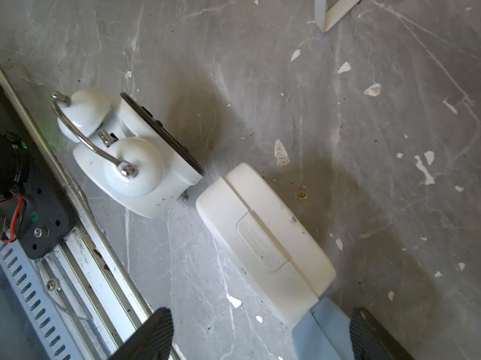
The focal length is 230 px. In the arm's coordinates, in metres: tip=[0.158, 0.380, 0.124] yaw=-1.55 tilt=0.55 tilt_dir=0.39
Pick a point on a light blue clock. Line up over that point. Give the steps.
Light blue clock: pixel (320, 345)
Spot straight below the gripper: (268, 295)
Offset right in the picture ~ 0.025 m
Offset up in the picture ~ -0.035 m
Picture right, in the arm's axes = (cos(yaw), sin(yaw)) = (cos(-1.55), sin(-1.55)) = (0.021, -1.000)
Picture up, in the arm's axes = (-sin(yaw), cos(yaw)) = (1.000, 0.021)
Move = offset right * picture right + offset up * picture up = 0.025 * (0.021, -1.000) + (-0.035) * (1.000, 0.021) = (-0.034, -0.026) m
Goal = tip + move = (0.158, 0.380) + (-0.034, -0.026) = (0.124, 0.354) m
Length of the move = sqrt((-0.034)**2 + (-0.026)**2) = 0.043 m
Lined up already (within 0.02 m)? 0.043 >= 0.02, so no
